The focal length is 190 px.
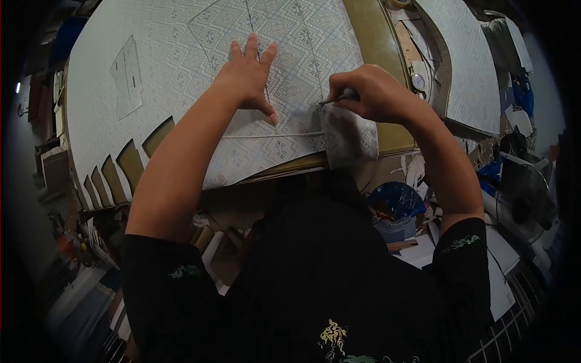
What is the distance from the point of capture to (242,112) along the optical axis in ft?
1.156

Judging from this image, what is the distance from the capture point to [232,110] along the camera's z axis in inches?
9.15

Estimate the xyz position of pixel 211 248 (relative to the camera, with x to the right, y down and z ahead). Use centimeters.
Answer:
(-61.7, 58.0, 134.5)

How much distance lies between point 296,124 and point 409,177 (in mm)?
1258

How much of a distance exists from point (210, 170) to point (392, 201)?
3.909ft

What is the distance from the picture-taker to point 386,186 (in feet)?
3.975

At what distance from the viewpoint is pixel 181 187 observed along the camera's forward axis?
0.181 meters

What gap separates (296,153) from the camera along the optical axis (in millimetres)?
370

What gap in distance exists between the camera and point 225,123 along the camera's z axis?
0.230 metres

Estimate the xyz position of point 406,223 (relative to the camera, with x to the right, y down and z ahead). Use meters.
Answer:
(0.835, 0.330, 1.081)

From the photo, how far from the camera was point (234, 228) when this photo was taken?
1552mm

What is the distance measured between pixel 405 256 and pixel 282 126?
4.933 ft

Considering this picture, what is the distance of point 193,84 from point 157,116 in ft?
0.455

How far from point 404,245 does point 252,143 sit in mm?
1467

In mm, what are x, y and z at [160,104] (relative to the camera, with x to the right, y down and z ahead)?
(-325, -187, 369)

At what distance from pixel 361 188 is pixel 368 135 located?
3.312 ft

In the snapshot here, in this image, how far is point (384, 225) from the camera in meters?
1.127

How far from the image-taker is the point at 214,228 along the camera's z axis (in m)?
1.621
